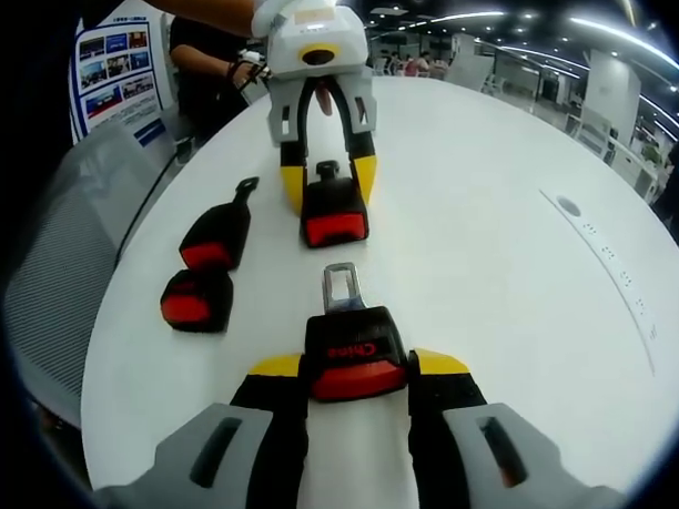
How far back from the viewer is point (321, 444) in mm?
93

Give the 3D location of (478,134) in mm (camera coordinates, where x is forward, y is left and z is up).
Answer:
(376, -284, 249)

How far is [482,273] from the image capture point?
0.521 feet

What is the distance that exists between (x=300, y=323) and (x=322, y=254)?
0.201 ft

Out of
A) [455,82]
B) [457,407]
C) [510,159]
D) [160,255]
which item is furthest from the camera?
[455,82]

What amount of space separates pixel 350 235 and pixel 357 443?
0.145m

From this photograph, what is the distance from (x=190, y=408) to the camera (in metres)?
0.104

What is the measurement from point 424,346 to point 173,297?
0.545ft

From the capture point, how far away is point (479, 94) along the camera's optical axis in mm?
749

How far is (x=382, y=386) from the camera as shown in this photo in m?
0.099

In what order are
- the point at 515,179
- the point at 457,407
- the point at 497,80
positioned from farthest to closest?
the point at 497,80
the point at 515,179
the point at 457,407

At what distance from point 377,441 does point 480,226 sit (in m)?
0.199

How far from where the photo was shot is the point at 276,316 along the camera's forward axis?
151mm

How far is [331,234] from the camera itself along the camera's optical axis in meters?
0.181

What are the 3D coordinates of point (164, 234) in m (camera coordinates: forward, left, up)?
(0.234, 0.220, 0.025)

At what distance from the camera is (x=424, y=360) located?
0.091m

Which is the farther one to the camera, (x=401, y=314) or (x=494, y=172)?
(x=494, y=172)

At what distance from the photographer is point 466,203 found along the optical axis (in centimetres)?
22.1

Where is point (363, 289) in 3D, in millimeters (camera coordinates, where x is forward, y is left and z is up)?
(161, -16, -25)

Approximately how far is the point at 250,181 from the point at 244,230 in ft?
0.370

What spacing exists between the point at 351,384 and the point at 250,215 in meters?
0.183

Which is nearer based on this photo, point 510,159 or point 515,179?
point 515,179

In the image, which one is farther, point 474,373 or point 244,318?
point 244,318
